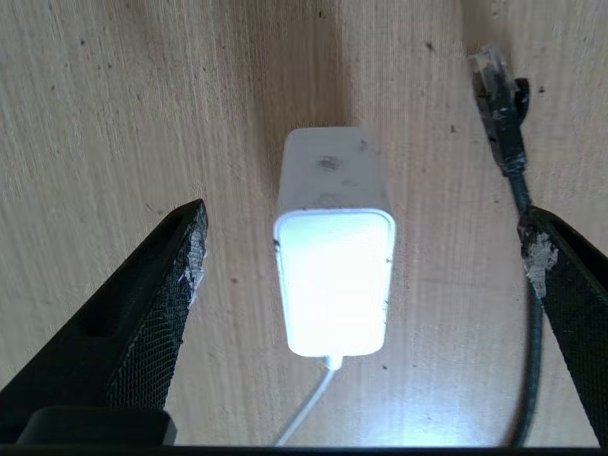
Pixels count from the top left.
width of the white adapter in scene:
1.1 inches
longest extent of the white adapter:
2.7 inches
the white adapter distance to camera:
3.7 inches
